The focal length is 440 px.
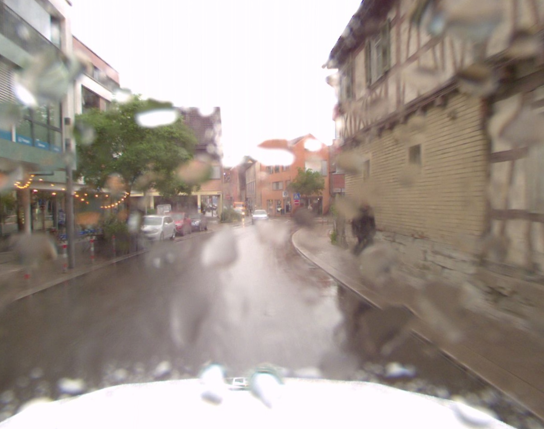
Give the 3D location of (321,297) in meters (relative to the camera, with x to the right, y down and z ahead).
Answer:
(0.84, 1.46, 7.97)

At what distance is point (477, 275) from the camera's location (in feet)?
23.3

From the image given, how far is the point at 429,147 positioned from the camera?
8.93 m

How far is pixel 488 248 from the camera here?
23.2ft

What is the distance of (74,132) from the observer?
652 inches

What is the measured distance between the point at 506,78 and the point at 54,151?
46.7ft

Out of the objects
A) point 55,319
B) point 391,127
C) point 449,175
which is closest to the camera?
point 449,175

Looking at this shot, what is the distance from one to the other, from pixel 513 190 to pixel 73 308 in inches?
422

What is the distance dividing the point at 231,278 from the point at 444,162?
5.03 m

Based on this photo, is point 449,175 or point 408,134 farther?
point 408,134

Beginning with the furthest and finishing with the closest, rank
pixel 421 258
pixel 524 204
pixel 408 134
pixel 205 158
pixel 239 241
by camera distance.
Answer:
pixel 205 158 > pixel 239 241 > pixel 408 134 > pixel 421 258 > pixel 524 204

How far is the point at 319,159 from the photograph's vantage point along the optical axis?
221 feet

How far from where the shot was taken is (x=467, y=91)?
732 cm

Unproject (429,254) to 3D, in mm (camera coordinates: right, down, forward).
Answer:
(3046, 783, 8940)

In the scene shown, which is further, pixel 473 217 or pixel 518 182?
pixel 473 217

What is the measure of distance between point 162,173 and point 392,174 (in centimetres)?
1460

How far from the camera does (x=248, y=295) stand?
26.3ft

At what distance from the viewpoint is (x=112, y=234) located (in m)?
16.6

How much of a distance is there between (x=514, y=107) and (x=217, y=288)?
19.2ft

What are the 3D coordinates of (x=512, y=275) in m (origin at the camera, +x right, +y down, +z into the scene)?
(3.25, 0.82, 6.30)

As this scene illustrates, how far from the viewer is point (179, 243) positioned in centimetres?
2280

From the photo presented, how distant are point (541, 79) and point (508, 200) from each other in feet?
5.32

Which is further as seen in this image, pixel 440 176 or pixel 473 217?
pixel 440 176
